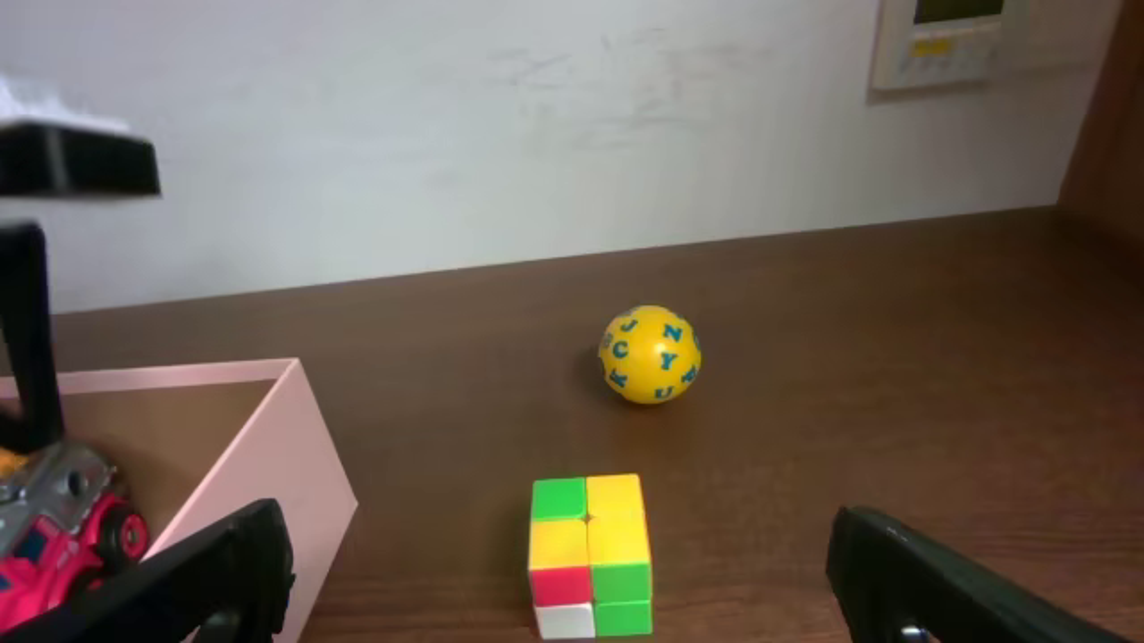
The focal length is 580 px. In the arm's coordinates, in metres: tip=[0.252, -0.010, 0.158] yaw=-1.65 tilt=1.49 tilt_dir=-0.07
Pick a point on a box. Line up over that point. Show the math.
Box: pixel (211, 434)
Where the gripper would land: below the picture
Gap right in the picture ≈ -0.199 m
Gap up in the picture ≈ 0.167 m
Picture right, in the arm's axes = (cos(yaw), sin(yaw)) = (cos(-1.65), sin(-1.65)) = (-0.079, -0.997)
Picture up, in the arm's axes = (-sin(yaw), cos(yaw)) = (0.997, -0.079)
Move = gap right × picture right + gap up × picture up = -0.199 × (-0.079, -0.997) + 0.167 × (0.997, -0.079) = (0.182, 0.185) m
Target = tip + move = (0.252, -0.010) + (0.182, 0.185) = (0.434, 0.175) m
Length of the move = √(0.182² + 0.185²) = 0.260 m
Lined up before moving (within 0.02 m)? 0.260 ≥ 0.02, so no
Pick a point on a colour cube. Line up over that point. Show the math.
Colour cube: pixel (590, 552)
Where the gripper would land: below the picture
Gap right in the picture ≈ -0.002 m
Gap up in the picture ≈ 0.093 m
Picture right, in the arm's axes = (cos(yaw), sin(yaw)) = (cos(-1.65), sin(-1.65)) = (-0.079, -0.997)
Picture up, in the arm's axes = (-sin(yaw), cos(yaw)) = (0.997, -0.079)
Move = gap right × picture right + gap up × picture up = -0.002 × (-0.079, -0.997) + 0.093 × (0.997, -0.079) = (0.093, -0.005) m
Target = tip + move = (0.252, -0.010) + (0.093, -0.005) = (0.345, -0.015) m
Length of the move = √(0.093² + (-0.005)²) = 0.093 m
Lined up before moving (within 0.02 m)? 0.093 ≥ 0.02, so no
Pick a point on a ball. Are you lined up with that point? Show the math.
Ball: pixel (649, 345)
Where the gripper would land: below the picture
Gap right in the picture ≈ 0.037 m
Gap up in the picture ≈ 0.239 m
Picture right, in the arm's axes = (cos(yaw), sin(yaw)) = (cos(-1.65), sin(-1.65)) = (-0.079, -0.997)
Picture up, in the arm's axes = (-sin(yaw), cos(yaw)) = (0.997, -0.079)
Move = gap right × picture right + gap up × picture up = 0.037 × (-0.079, -0.997) + 0.239 × (0.997, -0.079) = (0.235, -0.056) m
Target = tip + move = (0.252, -0.010) + (0.235, -0.056) = (0.487, -0.066) m
Length of the move = √(0.235² + (-0.056)²) = 0.242 m
Lined up (within 0.02 m)? 0.242 ≥ 0.02, so no
